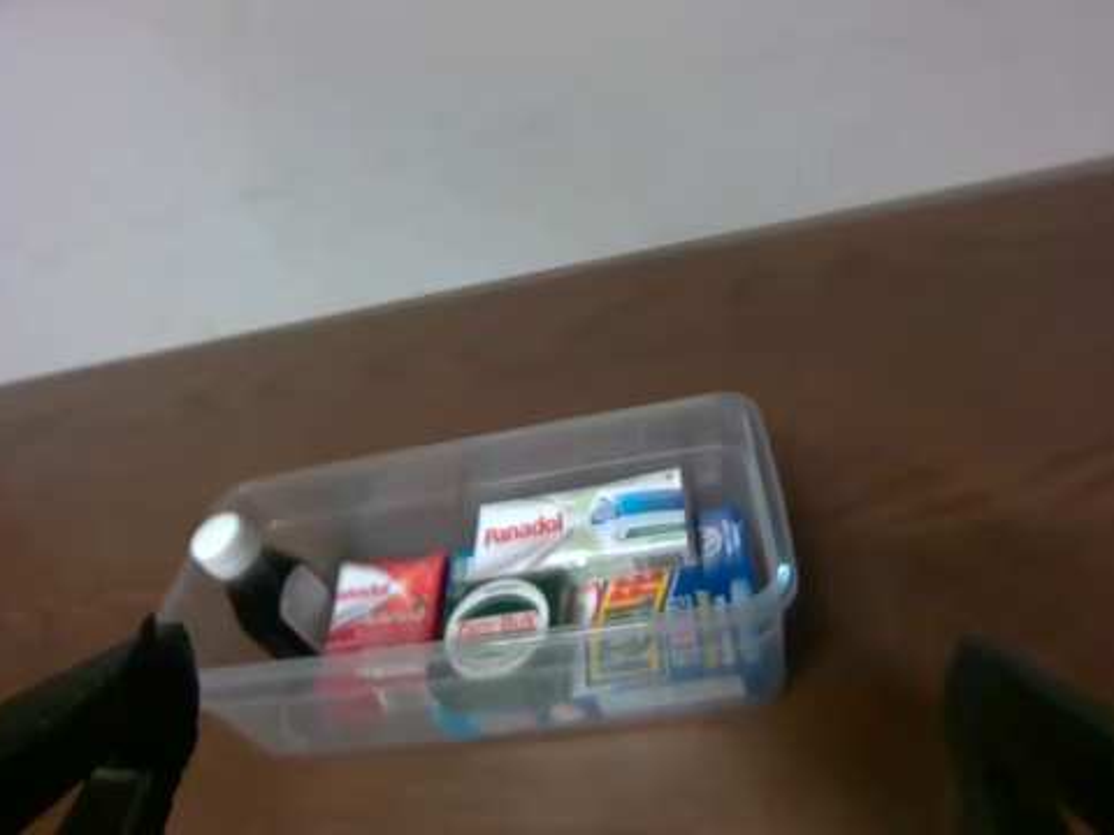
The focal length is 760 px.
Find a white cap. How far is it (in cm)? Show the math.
Pixel: (226, 541)
Edge pixels: (202, 523), (246, 567)
Span in pixels = √((246 − 202)² + (567 − 523)²) = 62 px
Physical span ≈ 3.3 cm
Depth = focal length × physical span ÷ span in pixels = 760 × 3.3 ÷ 62 = 40.5 cm
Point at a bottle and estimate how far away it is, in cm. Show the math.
Pixel: (277, 590)
Edge pixels: (203, 525), (321, 643)
Span in pixels = √((321 − 203)² + (643 − 525)²) = 167 px
Physical span ≈ 9.7 cm
Depth = focal length × physical span ÷ span in pixels = 760 × 9.7 ÷ 167 = 44.1 cm
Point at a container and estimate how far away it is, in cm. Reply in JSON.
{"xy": [384, 506], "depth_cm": 45.8}
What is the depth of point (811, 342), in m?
0.547
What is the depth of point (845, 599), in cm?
39.4
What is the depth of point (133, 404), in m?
0.770
